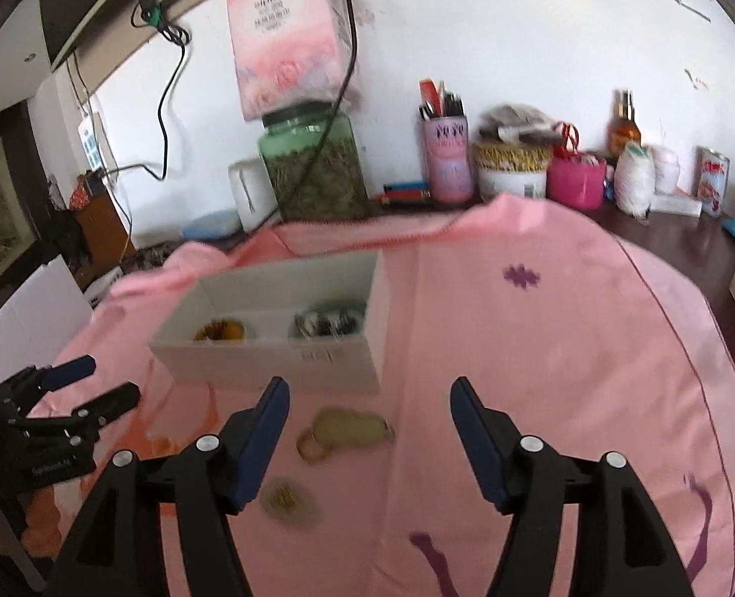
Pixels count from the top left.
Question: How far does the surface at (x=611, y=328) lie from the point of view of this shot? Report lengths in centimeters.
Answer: 17.5

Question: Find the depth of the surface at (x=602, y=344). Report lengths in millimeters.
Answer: 168

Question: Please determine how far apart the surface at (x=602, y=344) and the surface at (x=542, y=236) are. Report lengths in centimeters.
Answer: 15.3

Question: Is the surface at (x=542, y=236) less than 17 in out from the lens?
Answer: yes

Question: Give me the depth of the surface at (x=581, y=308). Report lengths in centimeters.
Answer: 19.8

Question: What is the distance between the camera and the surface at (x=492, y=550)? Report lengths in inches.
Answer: 3.8

